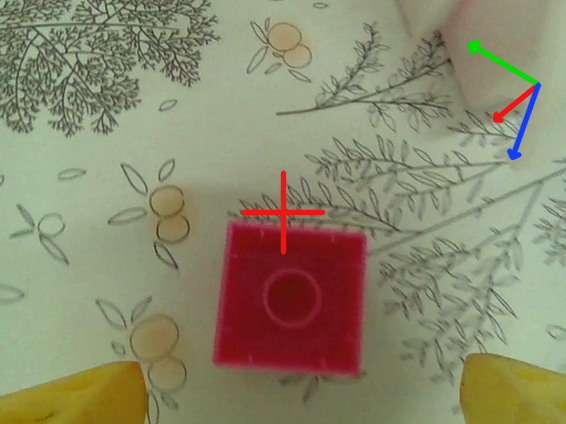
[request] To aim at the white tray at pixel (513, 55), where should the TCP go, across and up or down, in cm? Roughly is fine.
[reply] Right by 5 cm; up by 6 cm.
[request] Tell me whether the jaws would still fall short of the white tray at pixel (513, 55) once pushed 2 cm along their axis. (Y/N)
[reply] Y.
